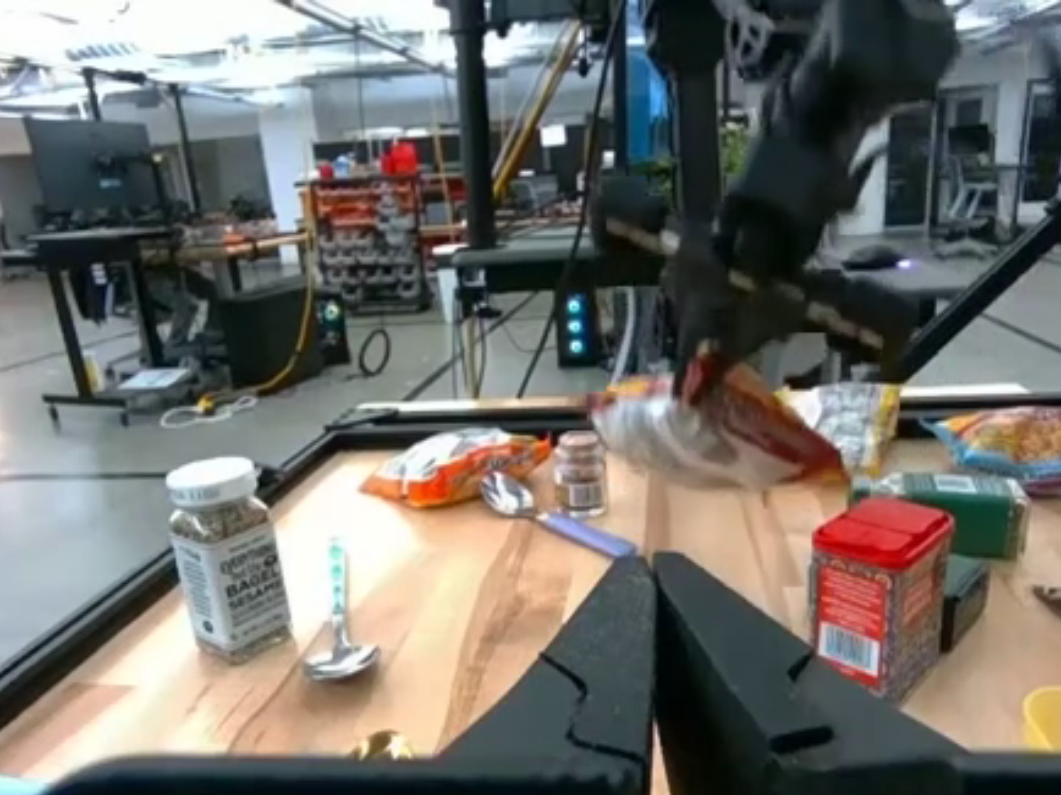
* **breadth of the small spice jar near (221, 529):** 5 cm
